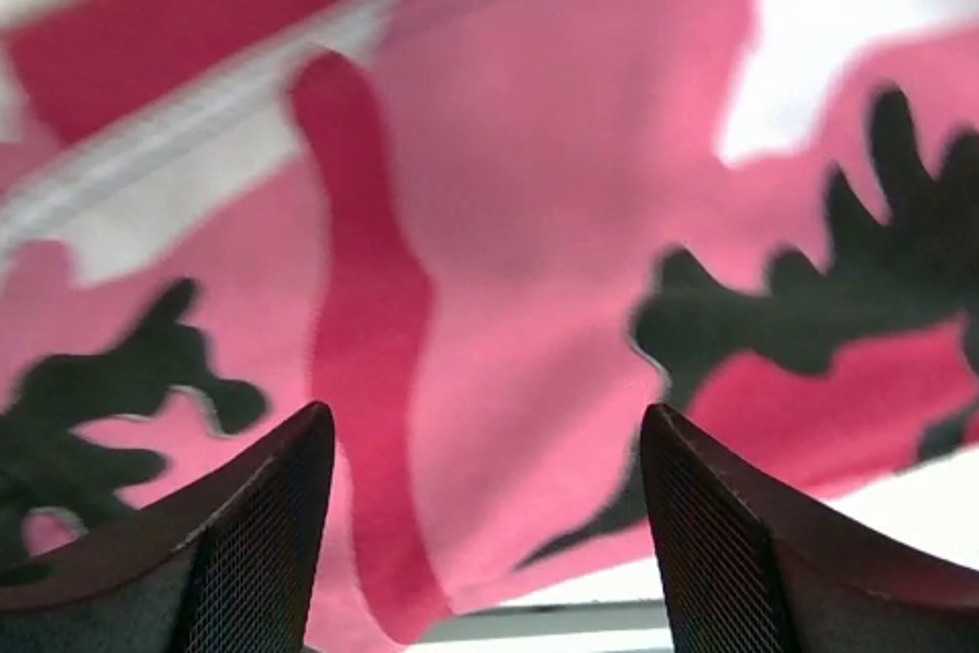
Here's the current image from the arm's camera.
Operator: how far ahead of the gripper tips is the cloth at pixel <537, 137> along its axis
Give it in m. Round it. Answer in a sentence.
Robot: The fingertips would come level with the cloth at pixel <537, 137> after a forward move of 0.05 meters.
